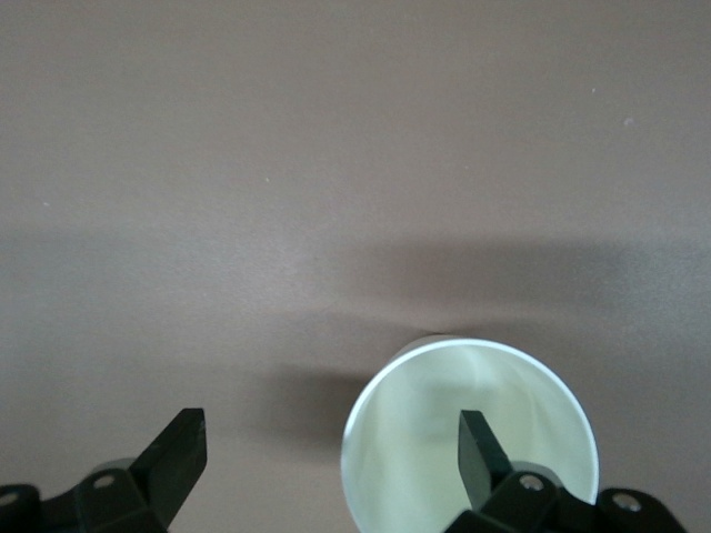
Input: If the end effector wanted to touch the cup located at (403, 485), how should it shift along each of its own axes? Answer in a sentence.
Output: The fingertips will meet the cup located at (403, 485) after a gripper-frame move of 29 millimetres to the right, 30 millimetres down and 15 millimetres forward.
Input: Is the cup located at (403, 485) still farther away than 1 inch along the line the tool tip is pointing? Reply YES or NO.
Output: NO
